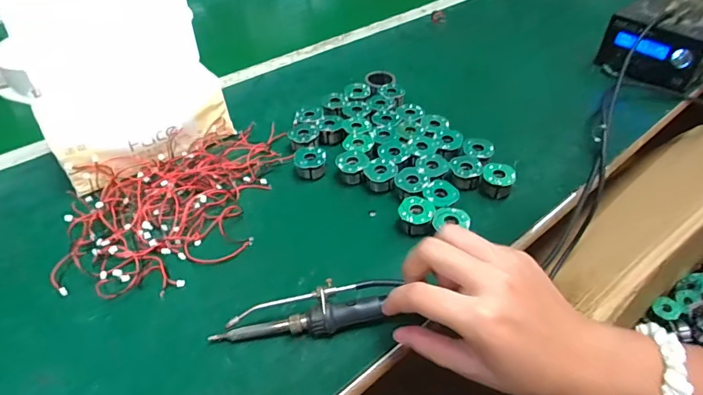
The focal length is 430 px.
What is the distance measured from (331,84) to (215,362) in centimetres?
37.2

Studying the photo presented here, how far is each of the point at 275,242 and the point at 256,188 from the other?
0.234 feet

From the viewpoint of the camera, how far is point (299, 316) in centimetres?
31.3

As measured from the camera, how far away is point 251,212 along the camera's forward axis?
1.346 ft

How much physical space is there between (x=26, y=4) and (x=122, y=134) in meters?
0.13

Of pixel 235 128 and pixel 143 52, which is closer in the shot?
pixel 143 52

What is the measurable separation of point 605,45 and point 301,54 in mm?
440

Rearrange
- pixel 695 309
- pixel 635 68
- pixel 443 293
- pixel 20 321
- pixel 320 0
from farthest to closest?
pixel 320 0 > pixel 635 68 > pixel 695 309 > pixel 20 321 > pixel 443 293

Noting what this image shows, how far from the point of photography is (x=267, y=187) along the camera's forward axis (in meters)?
0.43

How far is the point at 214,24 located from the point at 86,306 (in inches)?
43.69

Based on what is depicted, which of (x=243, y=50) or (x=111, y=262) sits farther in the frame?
(x=243, y=50)

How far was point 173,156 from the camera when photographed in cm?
44.1

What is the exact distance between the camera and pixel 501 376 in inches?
9.51

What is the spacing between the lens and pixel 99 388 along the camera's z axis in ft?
1.00

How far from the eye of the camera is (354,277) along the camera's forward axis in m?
0.35

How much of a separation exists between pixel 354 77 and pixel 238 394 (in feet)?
1.35

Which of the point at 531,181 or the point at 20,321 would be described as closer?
the point at 20,321

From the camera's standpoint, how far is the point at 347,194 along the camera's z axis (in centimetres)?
43.0

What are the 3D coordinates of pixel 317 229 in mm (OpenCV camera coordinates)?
(-31, 29, 402)

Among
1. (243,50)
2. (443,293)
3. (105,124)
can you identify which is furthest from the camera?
(243,50)

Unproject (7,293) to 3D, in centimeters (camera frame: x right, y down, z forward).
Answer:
(-26.8, 7.5, 36.0)

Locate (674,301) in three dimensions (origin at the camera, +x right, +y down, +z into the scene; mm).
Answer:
(431, 139, 553)

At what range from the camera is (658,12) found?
55.6 cm
